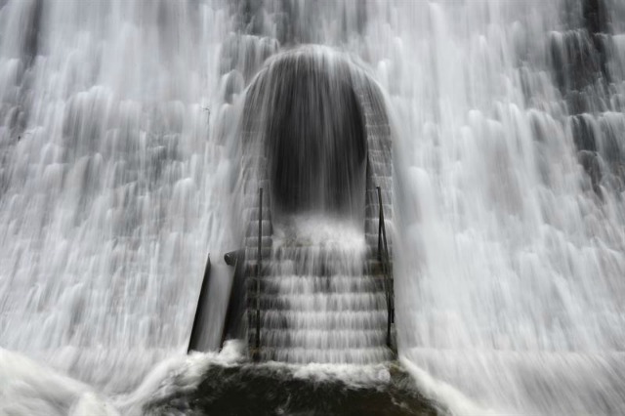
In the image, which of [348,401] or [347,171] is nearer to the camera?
[348,401]

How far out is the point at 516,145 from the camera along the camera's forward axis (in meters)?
9.02

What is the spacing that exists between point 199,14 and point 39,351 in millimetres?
6430

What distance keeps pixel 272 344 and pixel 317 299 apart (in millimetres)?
848

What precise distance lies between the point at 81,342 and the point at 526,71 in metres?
8.86

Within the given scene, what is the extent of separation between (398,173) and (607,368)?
4183mm

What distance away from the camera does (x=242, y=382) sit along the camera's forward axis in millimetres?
6215

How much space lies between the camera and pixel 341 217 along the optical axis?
29.6 ft

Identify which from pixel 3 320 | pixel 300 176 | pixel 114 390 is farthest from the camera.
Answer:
pixel 300 176

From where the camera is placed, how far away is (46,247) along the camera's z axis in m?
8.47

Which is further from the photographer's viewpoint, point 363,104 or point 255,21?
point 255,21

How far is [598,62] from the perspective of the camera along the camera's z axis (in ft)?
31.8

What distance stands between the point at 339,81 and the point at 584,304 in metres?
5.27

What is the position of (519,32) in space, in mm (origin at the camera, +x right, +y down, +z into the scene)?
(3892, -3303, 9641)

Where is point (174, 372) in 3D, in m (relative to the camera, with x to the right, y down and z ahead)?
(-1.81, 2.16, 6.71)

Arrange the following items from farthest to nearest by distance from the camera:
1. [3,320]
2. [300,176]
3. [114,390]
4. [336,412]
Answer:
1. [300,176]
2. [3,320]
3. [114,390]
4. [336,412]

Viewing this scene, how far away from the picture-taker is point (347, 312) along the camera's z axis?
6.93 metres

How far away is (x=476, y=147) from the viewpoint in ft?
29.4

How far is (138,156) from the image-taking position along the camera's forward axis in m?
8.88

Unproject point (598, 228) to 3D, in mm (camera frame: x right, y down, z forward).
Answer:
(4842, 356, 8672)

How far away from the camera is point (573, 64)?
31.5ft

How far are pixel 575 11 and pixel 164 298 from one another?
923cm

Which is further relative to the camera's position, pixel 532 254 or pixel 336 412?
pixel 532 254
